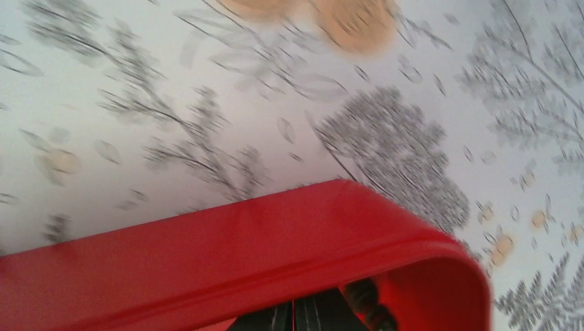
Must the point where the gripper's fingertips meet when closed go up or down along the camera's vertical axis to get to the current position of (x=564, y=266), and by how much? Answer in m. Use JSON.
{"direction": "down", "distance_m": 0.023}

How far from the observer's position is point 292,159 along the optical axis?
11.7 centimetres

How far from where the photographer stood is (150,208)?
0.355 feet

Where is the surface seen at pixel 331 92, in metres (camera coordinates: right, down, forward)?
(0.015, -0.030, 0.115)

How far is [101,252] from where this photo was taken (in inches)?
3.59

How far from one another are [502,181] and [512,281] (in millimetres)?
62

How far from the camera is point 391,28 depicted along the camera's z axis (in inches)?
4.52

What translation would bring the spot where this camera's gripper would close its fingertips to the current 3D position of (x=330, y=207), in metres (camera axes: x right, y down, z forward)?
(0.011, -0.021, 0.003)

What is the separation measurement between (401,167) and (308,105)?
0.166ft

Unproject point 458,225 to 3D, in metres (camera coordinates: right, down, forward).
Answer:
(0.081, 0.028, 0.145)

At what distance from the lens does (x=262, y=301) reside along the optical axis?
0.205 ft

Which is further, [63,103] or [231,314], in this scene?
[63,103]

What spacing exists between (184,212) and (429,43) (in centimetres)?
11.8

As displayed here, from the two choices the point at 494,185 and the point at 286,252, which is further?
the point at 494,185

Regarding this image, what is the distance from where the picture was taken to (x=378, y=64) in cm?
11.7

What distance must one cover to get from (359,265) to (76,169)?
9.7 centimetres

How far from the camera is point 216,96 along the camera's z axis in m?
0.105

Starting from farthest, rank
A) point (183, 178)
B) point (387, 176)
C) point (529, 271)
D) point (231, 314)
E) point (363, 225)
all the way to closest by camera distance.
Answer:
point (529, 271) > point (387, 176) > point (183, 178) > point (363, 225) > point (231, 314)

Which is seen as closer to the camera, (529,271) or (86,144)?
(86,144)

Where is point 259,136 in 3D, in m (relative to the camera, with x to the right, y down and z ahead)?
(-0.013, -0.012, 0.112)

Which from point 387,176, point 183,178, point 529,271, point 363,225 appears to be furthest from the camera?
point 529,271

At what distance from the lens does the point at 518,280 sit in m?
0.164

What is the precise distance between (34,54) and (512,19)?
0.181 meters

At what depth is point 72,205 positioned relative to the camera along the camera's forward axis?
10.2 cm

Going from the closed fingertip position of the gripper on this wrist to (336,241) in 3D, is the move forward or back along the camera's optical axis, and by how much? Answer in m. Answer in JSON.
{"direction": "back", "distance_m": 0.018}

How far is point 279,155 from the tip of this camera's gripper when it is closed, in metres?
0.044

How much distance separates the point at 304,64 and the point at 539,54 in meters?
0.112
